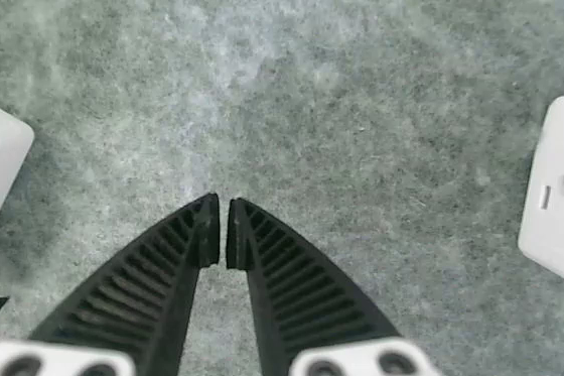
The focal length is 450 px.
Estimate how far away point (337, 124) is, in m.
0.139
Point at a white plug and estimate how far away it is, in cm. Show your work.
Position in the image: (545, 233)
Edge pixels: (544, 118), (544, 266)
Size in the image = 266 - 118 = 148 px
Real size: about 4.3 cm
Distance from the camera = focal length * real size / size in the image = 450 * 4.3 / 148 = 13.1 cm
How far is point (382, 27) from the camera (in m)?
0.135
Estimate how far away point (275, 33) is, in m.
0.135
